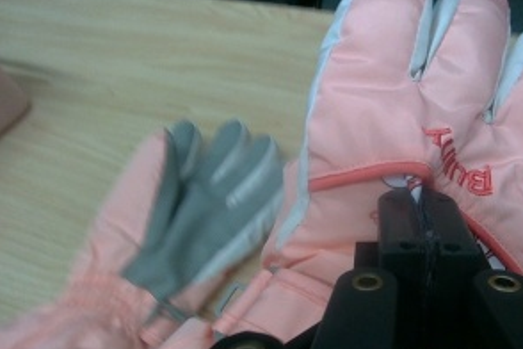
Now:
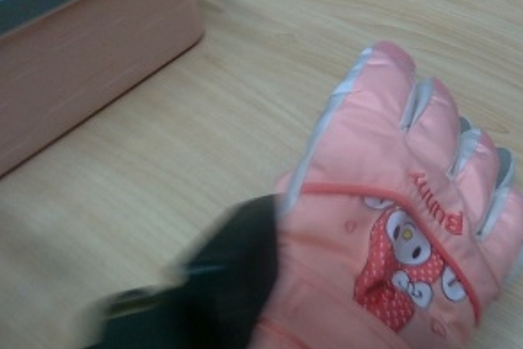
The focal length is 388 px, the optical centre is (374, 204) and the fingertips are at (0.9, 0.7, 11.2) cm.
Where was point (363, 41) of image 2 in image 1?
[171, 83]
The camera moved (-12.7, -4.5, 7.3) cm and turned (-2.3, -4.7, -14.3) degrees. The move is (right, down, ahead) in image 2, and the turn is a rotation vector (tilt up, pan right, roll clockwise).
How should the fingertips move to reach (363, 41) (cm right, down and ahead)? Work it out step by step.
In image 1: (171, 83)
Lens distortion: small
Corrected for the turn = (171, 83) rotated by (2.3, 4.7, 14.3) degrees = (244, 29)
Disparity in x = 244 - 363 = -119 px
Pixels from centre = 244 - 374 = -130 px
Depth = (focal length · move right - pixels from centre · move ahead) / disparity = (388 · (-12.7) - (-130) · 7.3) / (-119) = (-4927.6 - (-949)) / (-119) = -3978.6 / (-119) = 33.4 cm
Right of the camera = (x - centre x) · depth / focal length = (363 - 374) · 33.4 / 388 = -0.9 cm
Down from the camera = (y - centre y) · depth / focal length = (41 - 204) · 33.4 / 388 = -14.0 cm
From the fingertips = (right, down, depth) - fingertips = (-0.9, -14.0, 33.4) - (0.9, 0.7, 11.2) = (-1.8, -14.7, 22.2) cm
Between the fingers? no
